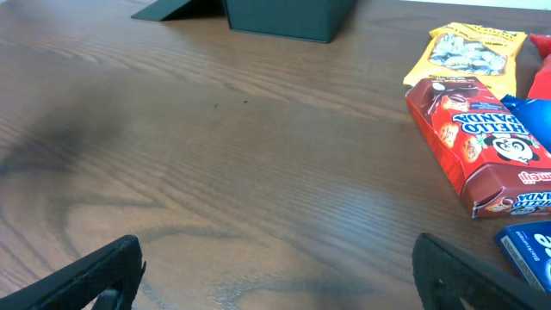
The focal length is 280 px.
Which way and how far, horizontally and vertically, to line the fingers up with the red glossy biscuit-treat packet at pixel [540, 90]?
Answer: right by 27.7 centimetres, up by 1.1 centimetres
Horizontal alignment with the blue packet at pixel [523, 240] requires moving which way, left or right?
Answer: right
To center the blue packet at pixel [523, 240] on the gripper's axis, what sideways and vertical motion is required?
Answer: right by 17.1 centimetres, down by 6.2 centimetres
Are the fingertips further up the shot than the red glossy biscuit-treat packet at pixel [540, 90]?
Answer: no
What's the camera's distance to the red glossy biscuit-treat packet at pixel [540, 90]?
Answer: ~28.9 centimetres
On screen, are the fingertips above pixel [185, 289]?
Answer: yes
